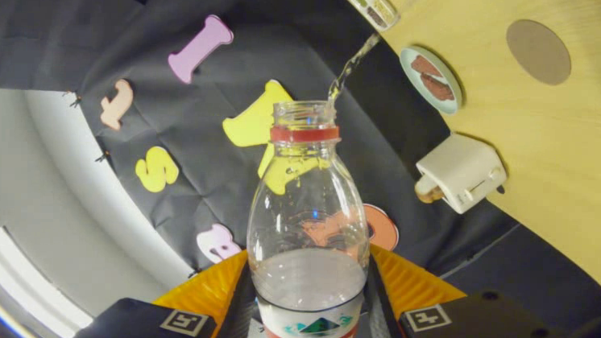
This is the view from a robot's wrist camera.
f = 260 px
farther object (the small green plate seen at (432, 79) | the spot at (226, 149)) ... The spot at (226, 149).
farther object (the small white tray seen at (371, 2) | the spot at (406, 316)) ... The small white tray seen at (371, 2).
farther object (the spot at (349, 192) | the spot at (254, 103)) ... The spot at (254, 103).
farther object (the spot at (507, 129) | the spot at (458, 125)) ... The spot at (458, 125).
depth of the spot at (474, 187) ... 48.3 centimeters.
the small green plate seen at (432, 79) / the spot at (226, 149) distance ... 75.1 centimeters.
